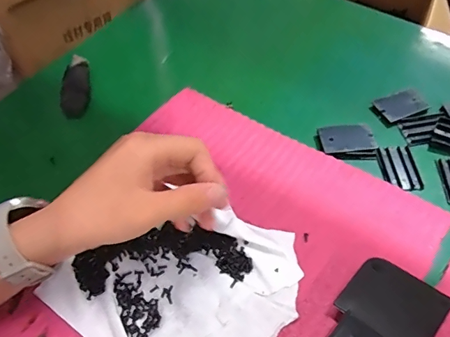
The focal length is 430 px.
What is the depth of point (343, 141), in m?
0.450
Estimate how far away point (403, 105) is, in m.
0.472
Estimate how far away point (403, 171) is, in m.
0.432
